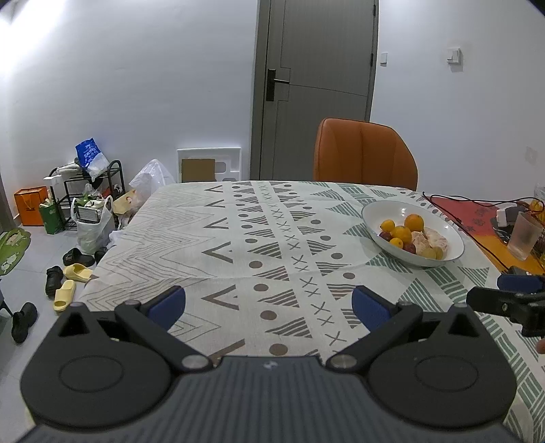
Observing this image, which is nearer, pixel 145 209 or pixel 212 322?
pixel 212 322

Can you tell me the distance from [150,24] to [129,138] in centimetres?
87.4

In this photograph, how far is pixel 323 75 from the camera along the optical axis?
5.093 feet

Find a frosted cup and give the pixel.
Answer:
(526, 234)

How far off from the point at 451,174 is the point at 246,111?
1.35 m

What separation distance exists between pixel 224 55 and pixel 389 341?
1829 millimetres

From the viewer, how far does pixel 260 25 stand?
132.0 centimetres

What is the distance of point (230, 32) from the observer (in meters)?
1.32

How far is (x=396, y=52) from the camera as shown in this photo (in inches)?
48.85

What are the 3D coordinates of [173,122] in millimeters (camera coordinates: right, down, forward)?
(-682, -738, 1591)

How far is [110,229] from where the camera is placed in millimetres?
1496

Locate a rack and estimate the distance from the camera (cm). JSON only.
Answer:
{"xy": [120, 171], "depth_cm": 165.8}

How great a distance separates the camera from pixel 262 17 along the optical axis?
1286mm

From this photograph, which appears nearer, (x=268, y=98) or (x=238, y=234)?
(x=238, y=234)

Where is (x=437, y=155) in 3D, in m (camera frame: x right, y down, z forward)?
(0.890, -0.383, 1.090)

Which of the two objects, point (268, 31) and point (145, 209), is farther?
point (268, 31)

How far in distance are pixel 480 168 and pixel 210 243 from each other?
3.745 feet

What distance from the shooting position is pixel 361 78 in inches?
62.05

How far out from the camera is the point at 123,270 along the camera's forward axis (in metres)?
0.31
